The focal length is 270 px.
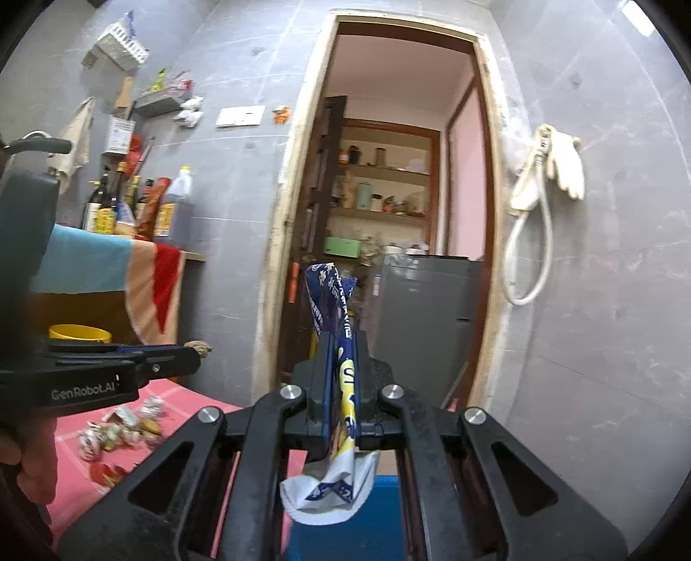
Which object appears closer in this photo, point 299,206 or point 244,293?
point 244,293

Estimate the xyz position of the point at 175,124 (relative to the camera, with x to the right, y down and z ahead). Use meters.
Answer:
(-0.658, -0.592, 0.774)

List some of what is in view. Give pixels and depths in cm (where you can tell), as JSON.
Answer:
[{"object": "blue packet", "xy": [333, 298]}, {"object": "grey wall", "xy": [605, 302]}, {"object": "doorway", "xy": [389, 130], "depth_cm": 193.0}, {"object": "white hose", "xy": [548, 241], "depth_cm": 56.3}]

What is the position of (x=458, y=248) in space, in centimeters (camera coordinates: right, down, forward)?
(74.7, -16.4, 157.5)

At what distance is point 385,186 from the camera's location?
6.771 feet

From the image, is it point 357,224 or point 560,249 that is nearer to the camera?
point 560,249

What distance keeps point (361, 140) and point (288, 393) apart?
2344 millimetres

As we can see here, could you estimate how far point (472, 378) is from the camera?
76.2 centimetres

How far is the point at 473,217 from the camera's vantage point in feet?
4.381

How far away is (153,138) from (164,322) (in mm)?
781

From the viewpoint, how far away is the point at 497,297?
716mm

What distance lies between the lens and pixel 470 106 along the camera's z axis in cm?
130.8

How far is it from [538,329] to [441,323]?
0.479 m

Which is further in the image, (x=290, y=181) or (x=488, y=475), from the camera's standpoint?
(x=290, y=181)

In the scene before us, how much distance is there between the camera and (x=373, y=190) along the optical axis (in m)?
2.058

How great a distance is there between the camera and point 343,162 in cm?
196.6

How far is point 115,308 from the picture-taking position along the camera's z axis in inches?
16.36

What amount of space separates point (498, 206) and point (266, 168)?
2.460ft
